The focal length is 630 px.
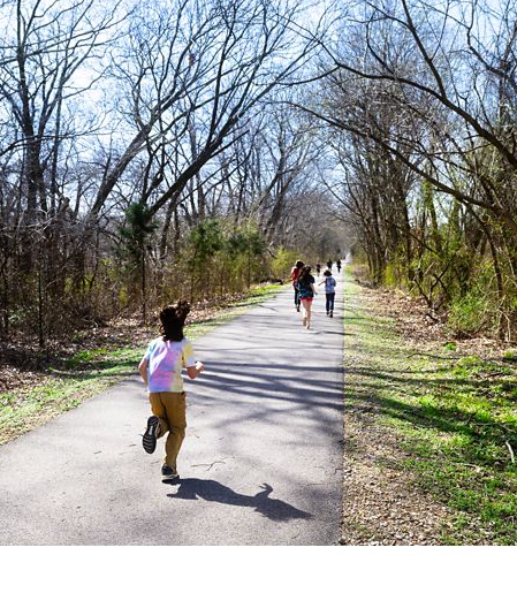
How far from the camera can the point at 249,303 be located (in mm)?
21383

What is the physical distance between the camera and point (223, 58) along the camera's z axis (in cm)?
1744

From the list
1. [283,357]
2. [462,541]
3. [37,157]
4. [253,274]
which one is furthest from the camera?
[253,274]

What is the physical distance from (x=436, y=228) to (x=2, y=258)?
1094 cm

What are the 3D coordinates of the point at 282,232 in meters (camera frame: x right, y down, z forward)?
(1.80, -4.83, 46.70)

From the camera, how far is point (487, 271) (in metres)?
11.8

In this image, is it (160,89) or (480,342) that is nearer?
(480,342)

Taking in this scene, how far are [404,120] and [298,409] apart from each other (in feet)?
17.2

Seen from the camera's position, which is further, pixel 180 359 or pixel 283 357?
pixel 283 357

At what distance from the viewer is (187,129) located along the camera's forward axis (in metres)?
21.7

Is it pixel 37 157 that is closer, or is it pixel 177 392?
pixel 177 392

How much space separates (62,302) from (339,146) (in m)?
14.3

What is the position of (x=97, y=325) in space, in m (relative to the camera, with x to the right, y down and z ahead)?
(-3.31, 0.58, 12.95)

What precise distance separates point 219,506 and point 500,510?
180 cm

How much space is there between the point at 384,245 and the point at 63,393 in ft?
80.0

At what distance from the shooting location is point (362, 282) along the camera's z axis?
36.8m

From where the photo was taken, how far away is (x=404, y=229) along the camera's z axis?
18503 mm

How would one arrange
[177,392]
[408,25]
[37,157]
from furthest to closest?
1. [37,157]
2. [408,25]
3. [177,392]

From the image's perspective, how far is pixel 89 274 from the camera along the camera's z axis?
531 inches

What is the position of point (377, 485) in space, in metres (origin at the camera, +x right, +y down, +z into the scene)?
(0.81, 1.29, 4.40)

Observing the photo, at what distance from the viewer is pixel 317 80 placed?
10.2 meters

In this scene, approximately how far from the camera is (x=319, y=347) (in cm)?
1070

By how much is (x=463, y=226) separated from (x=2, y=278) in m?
10.1
